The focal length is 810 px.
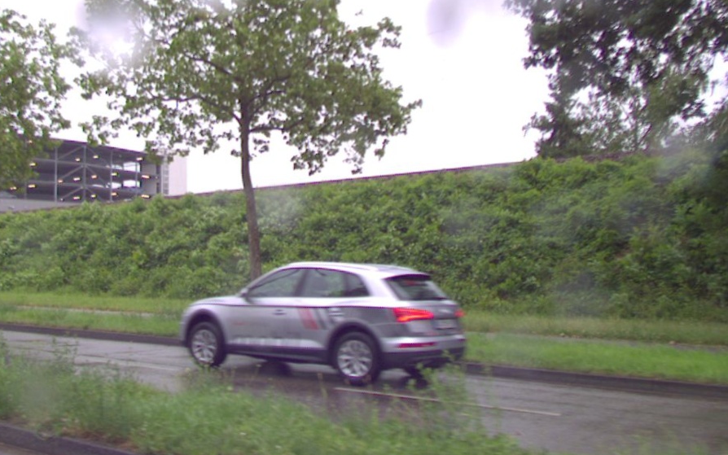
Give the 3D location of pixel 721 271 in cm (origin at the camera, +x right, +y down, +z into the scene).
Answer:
(1010, 124, 2491)

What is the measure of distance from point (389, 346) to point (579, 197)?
69.9 feet

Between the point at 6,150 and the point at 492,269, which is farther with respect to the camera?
the point at 492,269

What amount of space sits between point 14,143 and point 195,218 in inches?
670

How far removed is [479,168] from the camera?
124ft

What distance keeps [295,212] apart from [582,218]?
13.6m

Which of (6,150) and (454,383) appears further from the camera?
(6,150)

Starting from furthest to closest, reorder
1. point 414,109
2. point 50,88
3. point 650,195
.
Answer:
point 650,195 → point 50,88 → point 414,109

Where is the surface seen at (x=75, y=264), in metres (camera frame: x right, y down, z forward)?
(-16.05, 2.01, 43.53)

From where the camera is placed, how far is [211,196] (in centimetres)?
4739

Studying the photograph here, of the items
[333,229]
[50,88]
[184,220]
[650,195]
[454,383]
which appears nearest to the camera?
[454,383]

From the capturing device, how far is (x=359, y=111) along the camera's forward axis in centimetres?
1792

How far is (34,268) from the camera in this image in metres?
44.3

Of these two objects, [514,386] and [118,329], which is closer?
[514,386]

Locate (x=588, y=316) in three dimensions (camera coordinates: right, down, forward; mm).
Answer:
(6316, 2470, 24344)

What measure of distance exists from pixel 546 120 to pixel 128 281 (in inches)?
1558

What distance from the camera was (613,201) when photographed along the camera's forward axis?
95.4 ft

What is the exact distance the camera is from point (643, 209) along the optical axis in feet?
94.6

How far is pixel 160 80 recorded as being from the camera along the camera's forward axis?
20.6 metres

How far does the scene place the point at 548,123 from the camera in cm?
5966

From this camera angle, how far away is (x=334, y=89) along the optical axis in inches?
703

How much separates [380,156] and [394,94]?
2.80 meters

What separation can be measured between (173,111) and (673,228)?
16.5 meters
